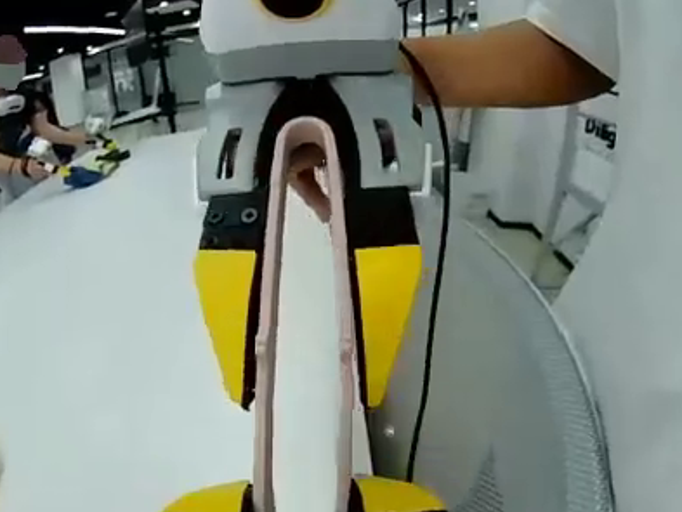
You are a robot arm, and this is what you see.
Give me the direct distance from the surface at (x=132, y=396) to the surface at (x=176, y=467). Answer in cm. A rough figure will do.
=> 11 cm.
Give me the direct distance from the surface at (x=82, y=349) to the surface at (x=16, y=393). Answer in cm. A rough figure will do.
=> 11 cm.
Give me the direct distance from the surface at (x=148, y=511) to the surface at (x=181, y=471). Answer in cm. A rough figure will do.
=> 5 cm.
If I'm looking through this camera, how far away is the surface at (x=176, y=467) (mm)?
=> 267 mm.
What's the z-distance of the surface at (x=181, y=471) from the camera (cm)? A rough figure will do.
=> 26 cm.
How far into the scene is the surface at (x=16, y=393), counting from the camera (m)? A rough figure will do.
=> 0.27 m.
